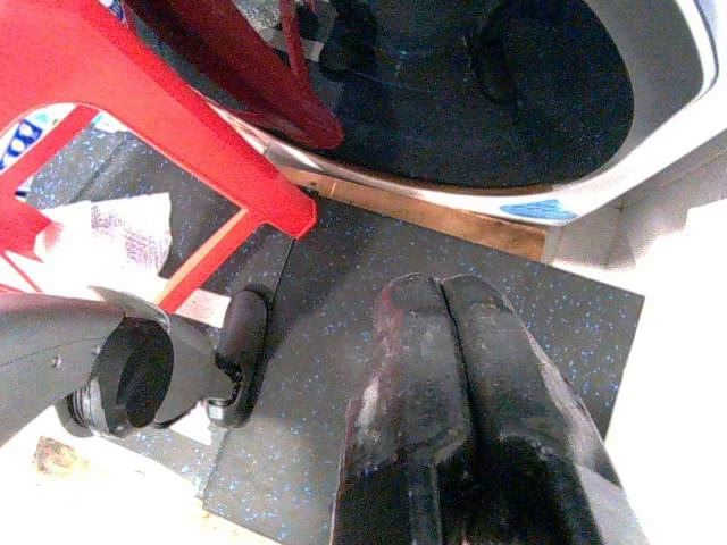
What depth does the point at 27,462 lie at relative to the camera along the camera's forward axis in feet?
2.282

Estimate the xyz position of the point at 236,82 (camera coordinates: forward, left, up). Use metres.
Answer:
(0.466, 0.131, 0.191)

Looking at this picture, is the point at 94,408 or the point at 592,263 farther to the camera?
the point at 592,263

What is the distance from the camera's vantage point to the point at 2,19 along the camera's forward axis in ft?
0.858

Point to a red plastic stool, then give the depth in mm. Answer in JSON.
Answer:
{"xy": [125, 101], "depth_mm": 349}

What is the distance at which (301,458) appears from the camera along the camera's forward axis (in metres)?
0.630

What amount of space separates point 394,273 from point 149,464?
0.455 meters

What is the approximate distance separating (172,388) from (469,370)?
0.358 meters

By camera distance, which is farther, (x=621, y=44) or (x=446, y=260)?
(x=446, y=260)

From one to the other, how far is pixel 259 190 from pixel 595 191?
377mm

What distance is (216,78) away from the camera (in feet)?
1.521

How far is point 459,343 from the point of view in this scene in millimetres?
71

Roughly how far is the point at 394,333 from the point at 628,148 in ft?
1.094

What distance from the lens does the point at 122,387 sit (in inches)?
11.66

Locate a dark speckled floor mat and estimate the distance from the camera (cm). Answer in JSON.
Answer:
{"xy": [341, 342], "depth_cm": 64.3}

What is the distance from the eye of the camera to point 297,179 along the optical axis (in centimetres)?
75.7

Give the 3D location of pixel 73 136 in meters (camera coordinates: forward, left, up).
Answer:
(0.689, 0.442, 0.201)

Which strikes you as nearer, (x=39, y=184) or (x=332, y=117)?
(x=332, y=117)

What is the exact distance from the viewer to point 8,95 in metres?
0.291
